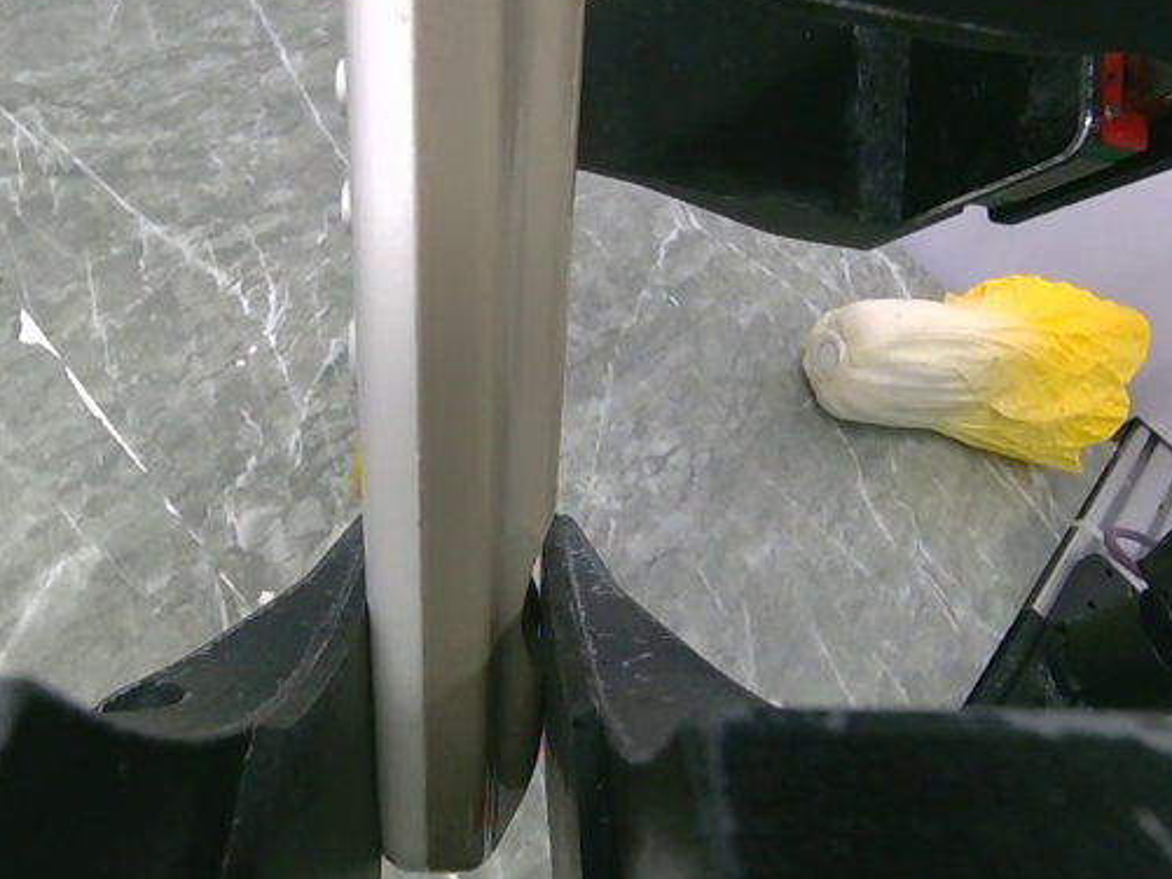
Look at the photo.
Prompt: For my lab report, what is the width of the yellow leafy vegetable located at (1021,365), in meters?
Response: About 0.106 m.

